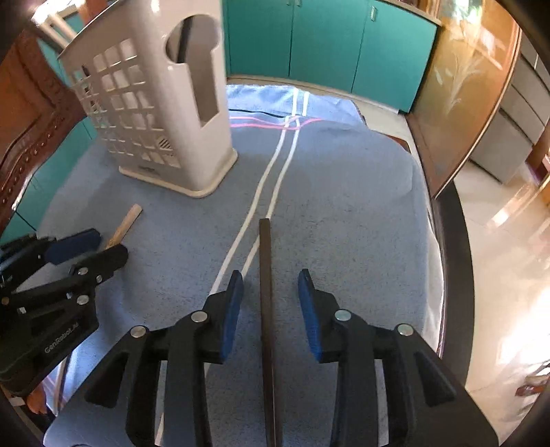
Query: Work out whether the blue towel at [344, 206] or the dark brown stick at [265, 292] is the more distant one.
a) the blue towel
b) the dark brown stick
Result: a)
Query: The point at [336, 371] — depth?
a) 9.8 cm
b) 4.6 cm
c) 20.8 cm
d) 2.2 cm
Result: a)
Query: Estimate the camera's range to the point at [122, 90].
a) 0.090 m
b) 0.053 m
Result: a)
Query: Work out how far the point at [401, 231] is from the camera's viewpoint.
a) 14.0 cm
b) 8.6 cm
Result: a)
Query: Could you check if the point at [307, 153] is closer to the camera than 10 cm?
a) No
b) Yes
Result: a)
